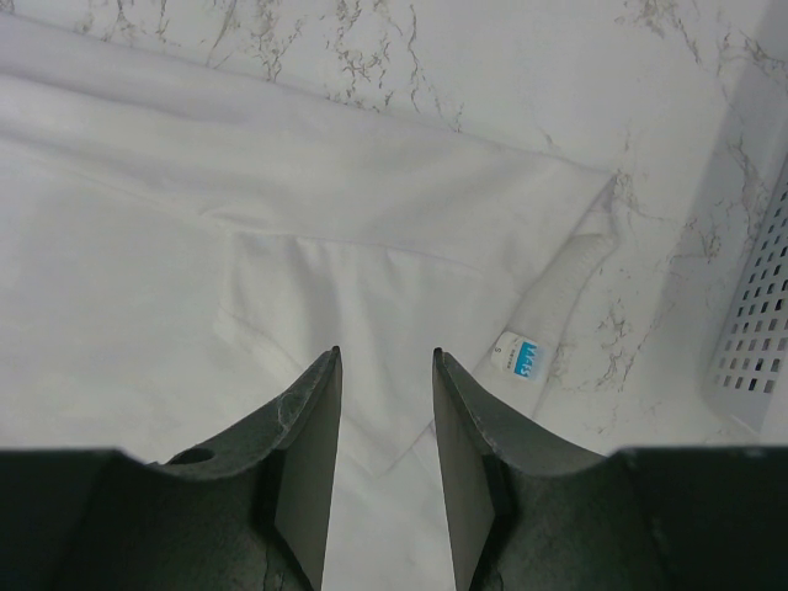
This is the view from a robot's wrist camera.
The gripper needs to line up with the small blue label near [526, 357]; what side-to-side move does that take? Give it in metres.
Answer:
Right: 0.086 metres.
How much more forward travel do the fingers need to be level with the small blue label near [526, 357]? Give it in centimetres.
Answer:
Around 8.3 centimetres.
